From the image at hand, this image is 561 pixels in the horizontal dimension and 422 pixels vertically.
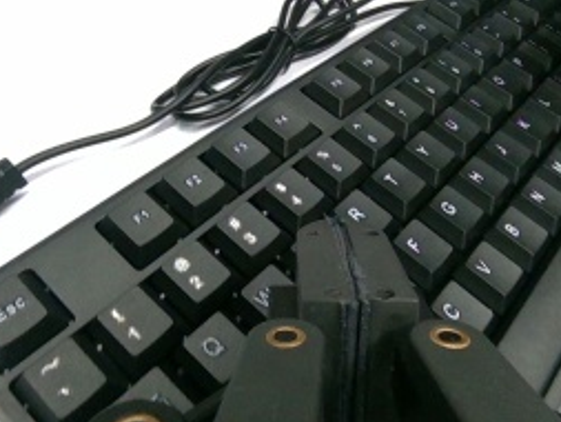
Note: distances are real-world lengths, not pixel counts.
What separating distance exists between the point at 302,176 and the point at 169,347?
0.204ft

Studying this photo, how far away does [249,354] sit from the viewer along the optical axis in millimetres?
62

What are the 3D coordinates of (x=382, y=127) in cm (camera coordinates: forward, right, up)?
(16.1, 3.4, 2.8)

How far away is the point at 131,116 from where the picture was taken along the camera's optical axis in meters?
0.181

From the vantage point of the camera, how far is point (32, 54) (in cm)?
19.6

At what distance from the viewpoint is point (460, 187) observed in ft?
0.497

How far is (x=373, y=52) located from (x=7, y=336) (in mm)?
157

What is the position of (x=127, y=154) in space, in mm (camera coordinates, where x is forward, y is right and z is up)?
(170, -53, 20)

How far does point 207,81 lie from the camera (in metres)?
0.184

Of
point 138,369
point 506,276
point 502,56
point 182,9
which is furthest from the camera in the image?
point 182,9

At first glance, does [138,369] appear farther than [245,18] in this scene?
No

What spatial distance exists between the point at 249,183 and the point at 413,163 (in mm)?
55

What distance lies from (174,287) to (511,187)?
0.113 m

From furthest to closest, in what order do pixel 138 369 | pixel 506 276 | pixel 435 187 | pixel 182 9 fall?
pixel 182 9 → pixel 435 187 → pixel 506 276 → pixel 138 369

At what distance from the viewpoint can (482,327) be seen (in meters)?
0.124

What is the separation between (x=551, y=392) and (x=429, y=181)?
0.070 metres

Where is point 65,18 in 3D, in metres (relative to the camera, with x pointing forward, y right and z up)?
(0.212, -0.093, 0.083)

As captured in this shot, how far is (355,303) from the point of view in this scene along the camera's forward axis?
7.1cm

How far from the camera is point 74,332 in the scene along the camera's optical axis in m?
0.112

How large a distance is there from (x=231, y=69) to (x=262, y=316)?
0.116m

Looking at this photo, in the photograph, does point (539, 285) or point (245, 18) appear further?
point (245, 18)

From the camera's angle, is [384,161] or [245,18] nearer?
[384,161]

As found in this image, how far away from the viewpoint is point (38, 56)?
19.5 cm
